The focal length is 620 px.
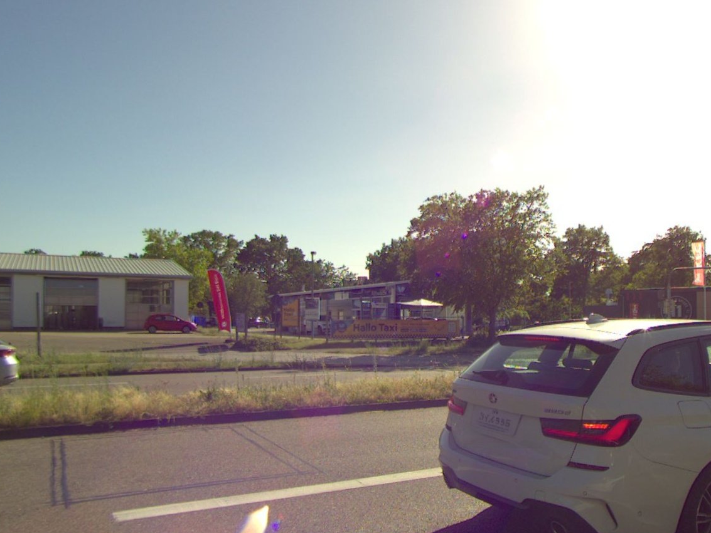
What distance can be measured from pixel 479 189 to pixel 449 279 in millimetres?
5189

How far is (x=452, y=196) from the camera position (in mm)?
34031

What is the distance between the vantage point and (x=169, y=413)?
8.14 metres

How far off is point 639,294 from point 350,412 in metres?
75.0

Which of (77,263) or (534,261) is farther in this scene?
(77,263)

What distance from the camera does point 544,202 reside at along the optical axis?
108 feet

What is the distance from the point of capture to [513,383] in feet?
12.0

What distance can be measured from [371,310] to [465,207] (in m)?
10.7

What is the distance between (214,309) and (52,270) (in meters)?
24.4

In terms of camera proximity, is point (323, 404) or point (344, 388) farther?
point (344, 388)

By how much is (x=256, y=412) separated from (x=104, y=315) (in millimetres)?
49051

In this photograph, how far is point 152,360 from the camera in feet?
69.5

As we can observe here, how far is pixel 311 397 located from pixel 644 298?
7481cm

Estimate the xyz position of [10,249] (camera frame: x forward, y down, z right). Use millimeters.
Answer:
(58750, -1315, -30819)

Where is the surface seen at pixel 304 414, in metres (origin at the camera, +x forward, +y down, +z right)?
(8.71, 2.00, -0.70)

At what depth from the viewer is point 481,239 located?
1290 inches

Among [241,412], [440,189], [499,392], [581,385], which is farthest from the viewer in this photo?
[440,189]

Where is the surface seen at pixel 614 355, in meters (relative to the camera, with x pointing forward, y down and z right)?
(3.43, 0.49, 1.50)

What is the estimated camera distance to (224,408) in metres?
8.44

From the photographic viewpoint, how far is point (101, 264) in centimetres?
5523

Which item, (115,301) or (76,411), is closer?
(76,411)

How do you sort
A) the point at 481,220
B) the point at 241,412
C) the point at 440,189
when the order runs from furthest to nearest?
1. the point at 481,220
2. the point at 440,189
3. the point at 241,412

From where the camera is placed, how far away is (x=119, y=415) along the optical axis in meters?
7.95
